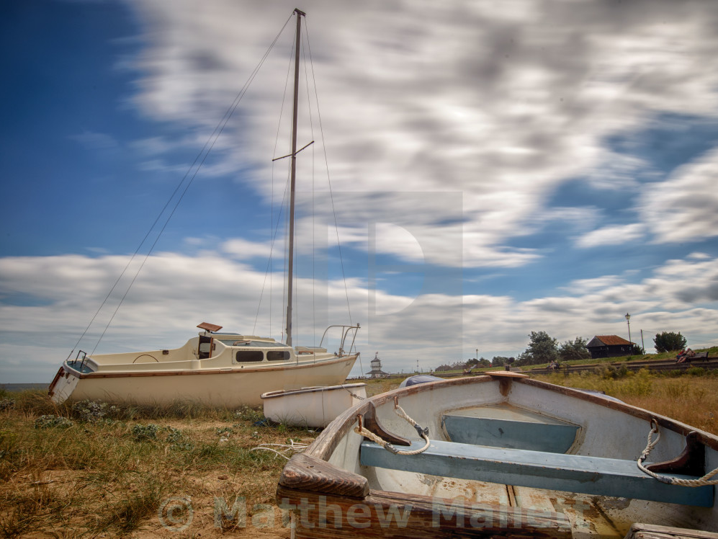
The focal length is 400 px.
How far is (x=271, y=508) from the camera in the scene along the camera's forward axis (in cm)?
402

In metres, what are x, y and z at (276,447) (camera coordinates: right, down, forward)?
(-1.29, 2.85, 6.33)

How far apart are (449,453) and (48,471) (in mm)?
4416

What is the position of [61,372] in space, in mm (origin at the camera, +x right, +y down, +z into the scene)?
(-7504, 2630, 10301)

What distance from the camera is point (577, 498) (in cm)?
326

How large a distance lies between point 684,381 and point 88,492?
2166 centimetres

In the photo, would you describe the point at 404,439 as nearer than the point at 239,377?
Yes

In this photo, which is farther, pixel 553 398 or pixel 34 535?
pixel 553 398

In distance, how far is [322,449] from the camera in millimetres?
2180

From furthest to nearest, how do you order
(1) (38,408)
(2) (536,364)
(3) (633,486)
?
1. (2) (536,364)
2. (1) (38,408)
3. (3) (633,486)

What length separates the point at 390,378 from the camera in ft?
95.2

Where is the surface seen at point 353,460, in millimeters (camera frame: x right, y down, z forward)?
(-36, 1380, 2833)

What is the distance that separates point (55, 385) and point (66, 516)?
28.2 ft

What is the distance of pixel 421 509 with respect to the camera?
1581 mm

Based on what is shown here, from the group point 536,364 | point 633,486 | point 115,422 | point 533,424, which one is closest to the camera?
point 633,486

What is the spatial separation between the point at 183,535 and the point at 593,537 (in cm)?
320

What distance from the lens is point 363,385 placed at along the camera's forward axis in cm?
921

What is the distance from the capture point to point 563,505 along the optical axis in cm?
320

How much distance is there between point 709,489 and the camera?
2.41m

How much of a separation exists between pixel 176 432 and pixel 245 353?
486 cm

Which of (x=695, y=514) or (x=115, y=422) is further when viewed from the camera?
(x=115, y=422)

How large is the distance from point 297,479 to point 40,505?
11.0 feet

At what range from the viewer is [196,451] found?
217 inches
